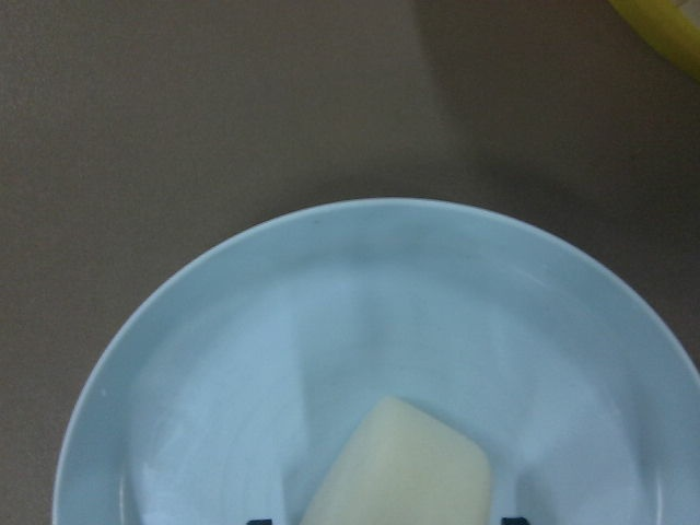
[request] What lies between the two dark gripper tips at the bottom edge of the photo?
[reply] A pale cream, rounded object
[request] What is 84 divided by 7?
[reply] 12
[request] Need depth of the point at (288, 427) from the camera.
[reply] 15.1 cm.
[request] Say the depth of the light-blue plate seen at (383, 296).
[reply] 14.8 cm.
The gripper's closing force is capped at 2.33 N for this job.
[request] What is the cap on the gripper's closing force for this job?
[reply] The closing force is capped at 2.33 N.
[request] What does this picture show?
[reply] A pale cream, bun-like object sits on a light-blue plate on a grey-brown surface, with a curved yellow edge in the top right corner.
